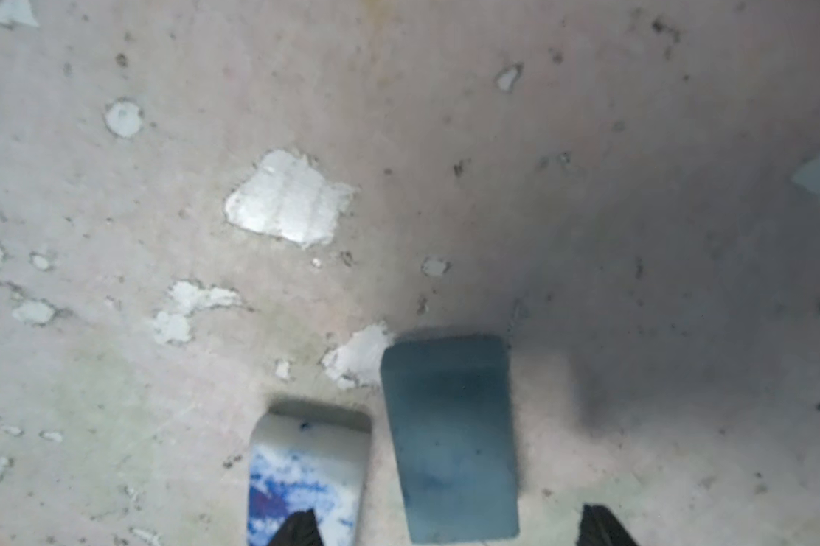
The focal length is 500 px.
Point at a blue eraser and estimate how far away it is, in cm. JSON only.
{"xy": [447, 376], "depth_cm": 9.7}
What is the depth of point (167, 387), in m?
0.113
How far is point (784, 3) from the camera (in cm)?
8.1
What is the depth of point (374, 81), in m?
0.088
